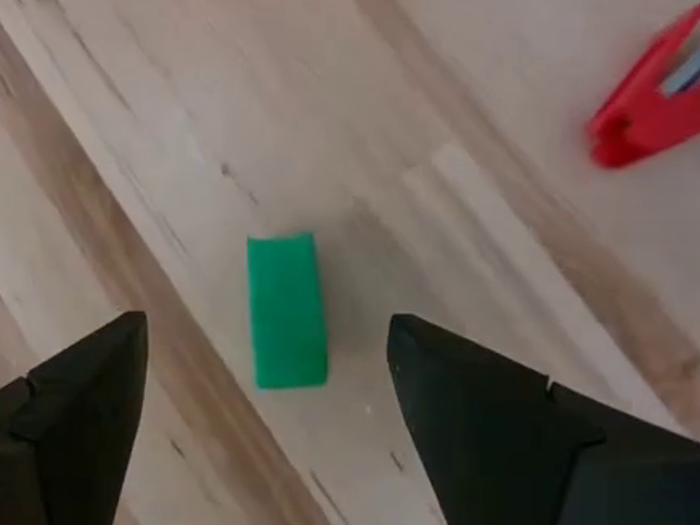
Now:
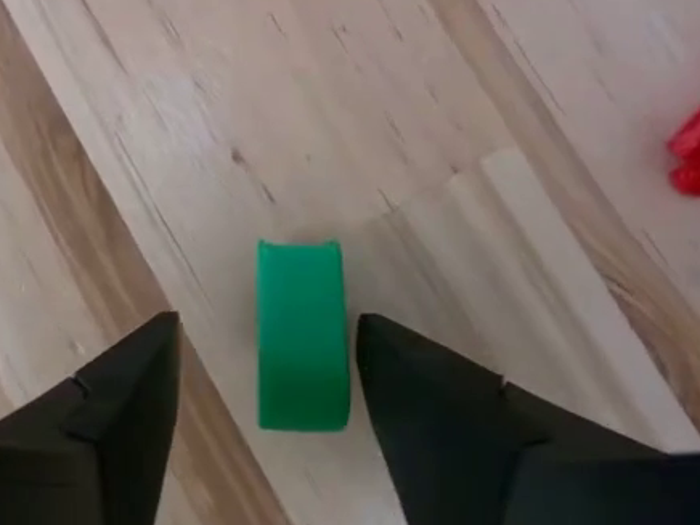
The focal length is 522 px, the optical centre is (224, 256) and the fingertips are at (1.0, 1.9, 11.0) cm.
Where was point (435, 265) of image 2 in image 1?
[399, 246]
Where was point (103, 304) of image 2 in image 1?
[125, 300]
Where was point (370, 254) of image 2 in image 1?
[342, 240]
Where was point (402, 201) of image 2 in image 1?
[364, 194]
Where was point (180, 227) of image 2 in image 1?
[184, 232]
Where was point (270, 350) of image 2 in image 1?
[261, 325]
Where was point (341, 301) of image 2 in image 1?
[315, 278]
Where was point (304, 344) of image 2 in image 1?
[288, 316]
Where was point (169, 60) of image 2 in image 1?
[165, 96]
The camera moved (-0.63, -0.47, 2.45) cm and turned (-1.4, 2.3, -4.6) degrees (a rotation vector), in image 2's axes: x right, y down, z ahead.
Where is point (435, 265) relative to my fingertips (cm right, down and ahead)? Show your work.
Match in image 1: (399, 246)
Lens distortion: small
Without the rotation = (399, 246) rotated by (1.4, -2.3, 4.6) degrees = (377, 247)
Disparity in x = 377 - 435 = -58 px
Pixels from centre = 377 - 224 = 153 px
Depth = (focal length × move right - pixels from centre × move ahead) / disparity = (522 × (-0.63) - 153 × 2.45) / (-58) = (-328.86 - 374.85) / (-58) = -703.71 / (-58) = 12.1 cm
Right of the camera = (x - centre x) × depth / focal length = (435 - 224) × 12.1 / 522 = 4.9 cm
Down from the camera = (y - centre y) × depth / focal length = (265 - 256) × 12.1 / 522 = 0.2 cm
Offset = (right, down, depth) - fingertips = (4.9, 0.2, 12.1) - (1.0, 1.9, 11.0) = (3.9, -1.7, 1.1) cm
Would closing now pinch that exact spot? no
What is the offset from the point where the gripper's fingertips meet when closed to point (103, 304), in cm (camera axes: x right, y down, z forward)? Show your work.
Match in image 1: (125, 300)
Lens distortion: small
Without the rotation = (125, 300) rotated by (1.4, -2.3, 4.6) degrees = (101, 279)
Disparity in y = 279 - 304 = -25 px
Pixels from centre = 279 - 256 = 23 px
Depth = (focal length × move down - pixels from centre × move ahead) / disparity = (522 × (-0.47) - 23 × 2.45) / (-25) = (-245.34 - 56.35) / (-25) = -301.69 / (-25) = 12.1 cm
Right of the camera = (x - centre x) × depth / focal length = (103 - 224) × 12.1 / 522 = -2.8 cm
Down from the camera = (y - centre y) × depth / focal length = (304 - 256) × 12.1 / 522 = 1.1 cm
Offset = (right, down, depth) - fingertips = (-2.8, 1.1, 12.1) - (1.0, 1.9, 11.0) = (-3.8, -0.8, 1.1) cm
Would closing now pinch that exact spot? maybe
